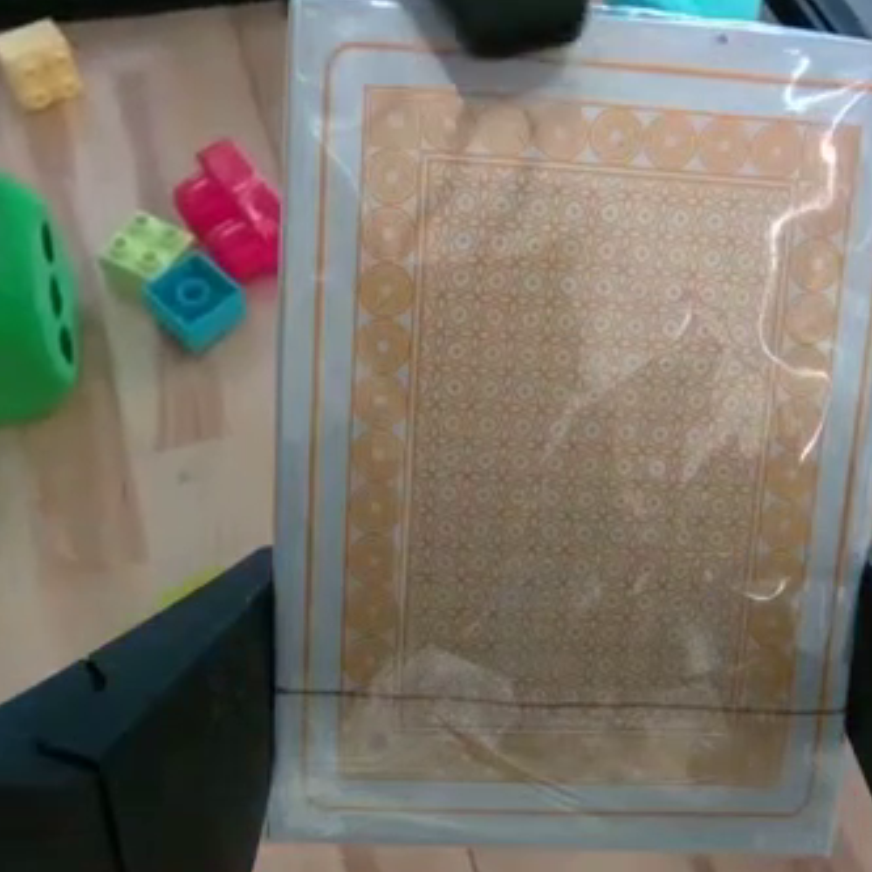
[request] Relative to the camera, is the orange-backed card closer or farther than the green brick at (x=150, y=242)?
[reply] Closer
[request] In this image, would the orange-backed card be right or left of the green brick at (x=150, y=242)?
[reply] Right
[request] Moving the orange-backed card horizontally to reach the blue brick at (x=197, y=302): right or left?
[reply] Left
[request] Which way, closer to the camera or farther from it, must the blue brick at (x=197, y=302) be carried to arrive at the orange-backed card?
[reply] Closer
